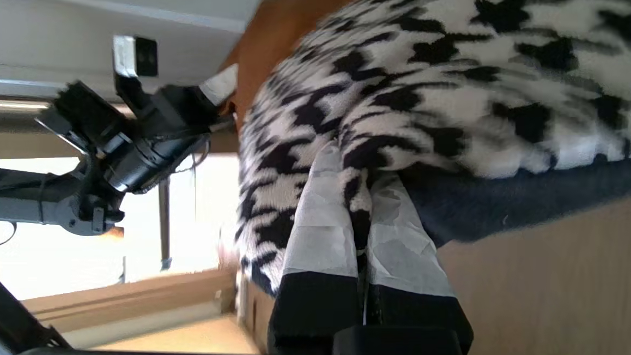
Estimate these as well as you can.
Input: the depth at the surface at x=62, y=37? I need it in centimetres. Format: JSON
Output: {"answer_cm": 49.1}
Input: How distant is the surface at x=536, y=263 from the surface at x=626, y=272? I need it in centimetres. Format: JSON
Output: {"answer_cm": 9.4}
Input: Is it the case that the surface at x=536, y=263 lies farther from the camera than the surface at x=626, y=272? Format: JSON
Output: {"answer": true}
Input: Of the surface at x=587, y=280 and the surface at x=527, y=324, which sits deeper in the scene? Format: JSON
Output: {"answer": "surface at x=527, y=324"}
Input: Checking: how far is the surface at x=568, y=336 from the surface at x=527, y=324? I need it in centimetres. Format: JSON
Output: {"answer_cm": 5.0}
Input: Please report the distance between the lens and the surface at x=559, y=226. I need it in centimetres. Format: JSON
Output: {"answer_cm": 43.1}
